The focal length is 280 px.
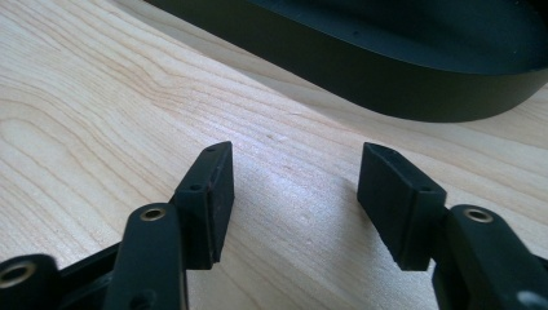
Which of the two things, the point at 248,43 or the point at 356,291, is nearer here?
the point at 356,291

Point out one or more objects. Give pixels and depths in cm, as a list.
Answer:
- black oval tray [362,71]: 11.4 cm

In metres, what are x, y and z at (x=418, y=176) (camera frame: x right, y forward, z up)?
(0.037, 0.072, -0.006)

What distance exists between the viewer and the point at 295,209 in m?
0.107

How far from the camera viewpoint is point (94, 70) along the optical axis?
0.467 ft

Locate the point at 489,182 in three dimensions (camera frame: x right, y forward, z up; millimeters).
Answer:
(87, 113, -11)

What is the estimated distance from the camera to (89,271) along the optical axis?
0.061 m

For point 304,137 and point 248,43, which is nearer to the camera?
point 304,137

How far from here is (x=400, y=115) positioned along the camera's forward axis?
0.414 feet

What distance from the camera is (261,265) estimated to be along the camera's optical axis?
3.83 inches

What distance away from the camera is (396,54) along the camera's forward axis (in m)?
0.145

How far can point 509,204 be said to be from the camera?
10.8 cm

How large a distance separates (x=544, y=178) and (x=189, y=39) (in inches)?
6.98

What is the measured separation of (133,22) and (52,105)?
65mm

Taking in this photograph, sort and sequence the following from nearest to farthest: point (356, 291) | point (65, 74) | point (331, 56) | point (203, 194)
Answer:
point (203, 194), point (356, 291), point (331, 56), point (65, 74)

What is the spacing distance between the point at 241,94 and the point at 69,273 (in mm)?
97

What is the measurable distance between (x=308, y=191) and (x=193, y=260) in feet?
0.176

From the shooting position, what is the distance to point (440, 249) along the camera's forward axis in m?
0.066
